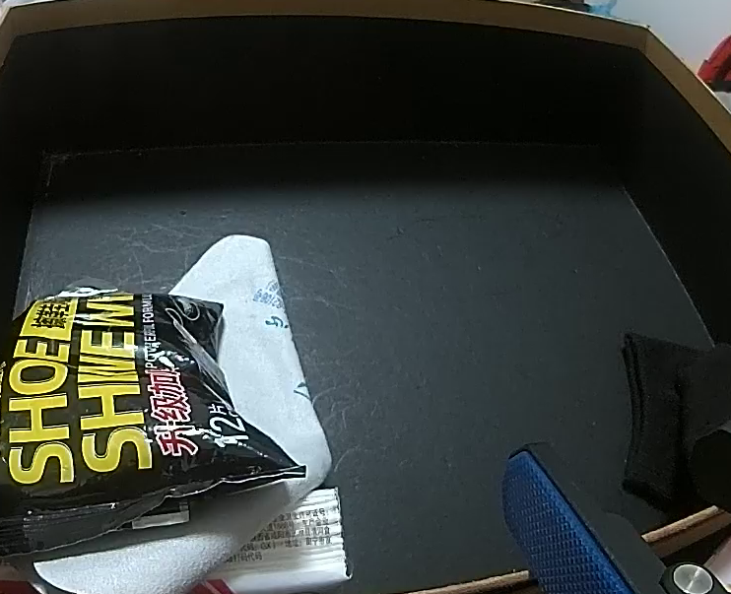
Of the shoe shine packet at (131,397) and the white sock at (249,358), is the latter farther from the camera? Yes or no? Yes
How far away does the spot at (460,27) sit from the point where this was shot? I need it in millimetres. Approximately 259 millimetres
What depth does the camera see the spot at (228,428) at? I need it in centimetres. Approximately 12.6 centimetres
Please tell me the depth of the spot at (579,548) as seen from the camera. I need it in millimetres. Approximately 83 millimetres
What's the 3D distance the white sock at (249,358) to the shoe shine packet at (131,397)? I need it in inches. Approximately 3.3 inches
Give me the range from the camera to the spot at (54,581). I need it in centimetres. Approximately 9.6 centimetres
